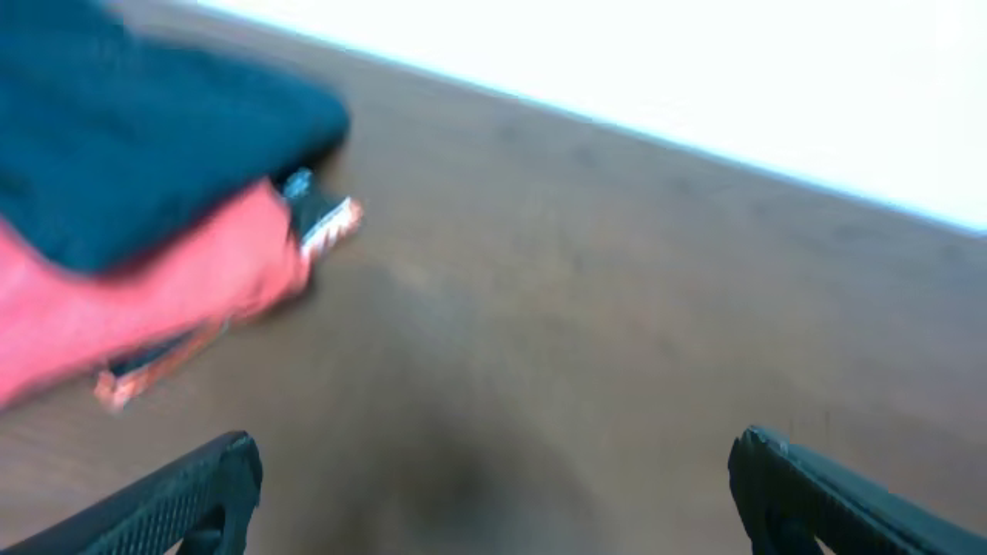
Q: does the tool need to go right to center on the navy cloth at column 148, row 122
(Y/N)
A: N.
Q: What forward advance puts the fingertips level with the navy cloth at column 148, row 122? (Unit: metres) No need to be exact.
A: 0.19
